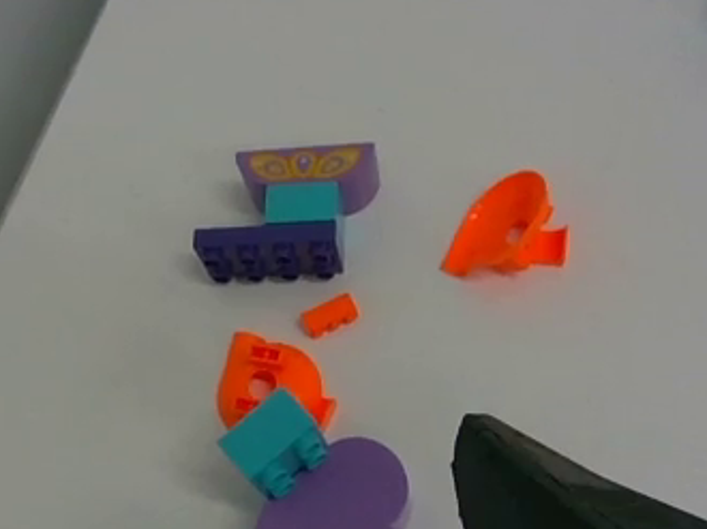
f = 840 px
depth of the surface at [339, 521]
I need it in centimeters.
30.5 centimeters
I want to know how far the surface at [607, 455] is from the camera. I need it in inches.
13.4 inches
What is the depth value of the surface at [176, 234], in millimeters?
413 millimeters
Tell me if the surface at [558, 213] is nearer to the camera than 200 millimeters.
No
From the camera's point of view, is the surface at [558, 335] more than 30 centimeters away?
Yes
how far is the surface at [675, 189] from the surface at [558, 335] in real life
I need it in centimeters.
8.6 centimeters
